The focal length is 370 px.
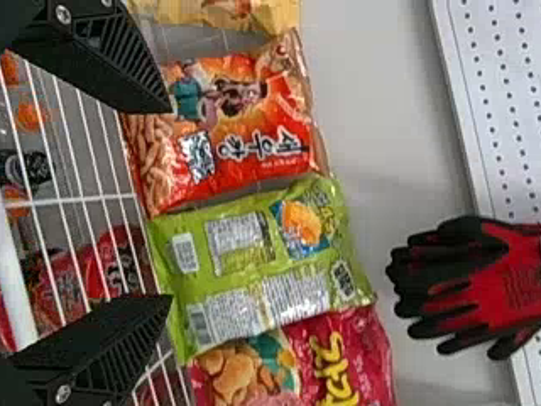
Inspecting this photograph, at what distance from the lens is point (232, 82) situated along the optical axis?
0.397 m

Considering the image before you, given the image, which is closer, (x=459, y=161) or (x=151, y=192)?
(x=151, y=192)

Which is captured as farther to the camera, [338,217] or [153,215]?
[338,217]

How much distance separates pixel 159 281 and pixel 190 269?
0.120 ft

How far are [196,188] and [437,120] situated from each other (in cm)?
28.6

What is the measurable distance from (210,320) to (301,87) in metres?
0.265

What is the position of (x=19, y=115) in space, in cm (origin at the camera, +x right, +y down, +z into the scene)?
(-30.7, -10.7, 47.5)

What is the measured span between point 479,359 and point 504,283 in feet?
0.499

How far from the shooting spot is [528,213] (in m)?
0.378

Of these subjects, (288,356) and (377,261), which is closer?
(288,356)

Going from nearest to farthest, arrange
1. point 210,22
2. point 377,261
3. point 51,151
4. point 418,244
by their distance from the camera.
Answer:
point 418,244 → point 210,22 → point 377,261 → point 51,151

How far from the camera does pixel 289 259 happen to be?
0.393 meters

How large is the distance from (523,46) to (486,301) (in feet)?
0.900

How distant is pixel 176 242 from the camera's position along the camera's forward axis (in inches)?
15.16

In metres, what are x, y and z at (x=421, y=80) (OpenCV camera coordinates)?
(0.178, -0.145, 0.417)

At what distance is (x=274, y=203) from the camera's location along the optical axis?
0.404m

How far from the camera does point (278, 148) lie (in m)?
0.391

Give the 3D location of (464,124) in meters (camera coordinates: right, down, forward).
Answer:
(0.215, -0.087, 0.389)

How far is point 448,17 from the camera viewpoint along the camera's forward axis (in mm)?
387

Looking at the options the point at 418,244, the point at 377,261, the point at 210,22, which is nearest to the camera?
the point at 418,244

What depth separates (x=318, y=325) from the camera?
0.423m

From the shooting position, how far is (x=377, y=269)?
1.462ft

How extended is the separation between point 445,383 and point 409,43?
0.414m
